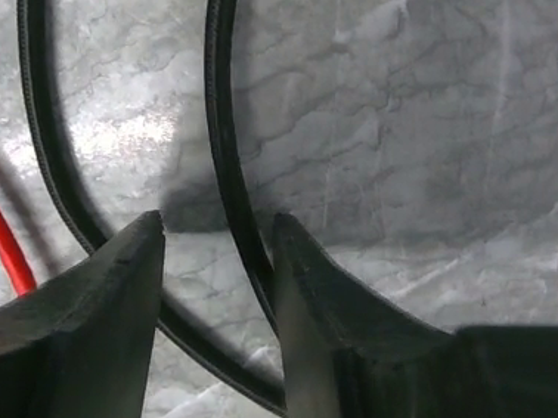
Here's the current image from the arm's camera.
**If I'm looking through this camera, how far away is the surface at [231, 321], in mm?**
170 mm from the camera.

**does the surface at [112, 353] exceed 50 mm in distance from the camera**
Yep

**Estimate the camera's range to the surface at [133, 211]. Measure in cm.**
About 15.3 cm.

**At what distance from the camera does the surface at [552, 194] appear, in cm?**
Close to 14.3 cm.

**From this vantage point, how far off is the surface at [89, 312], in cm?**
It's about 8.3 cm away.

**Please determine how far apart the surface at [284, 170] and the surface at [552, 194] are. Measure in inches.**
I'd say 2.5 in.

